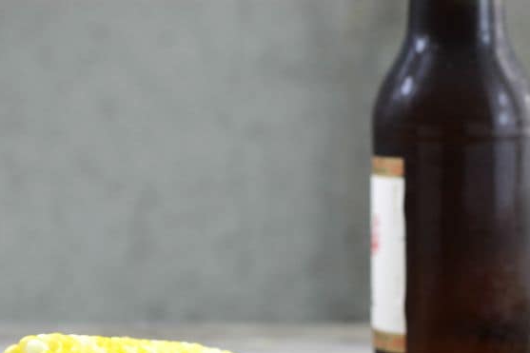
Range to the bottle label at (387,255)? ~71.8 centimetres
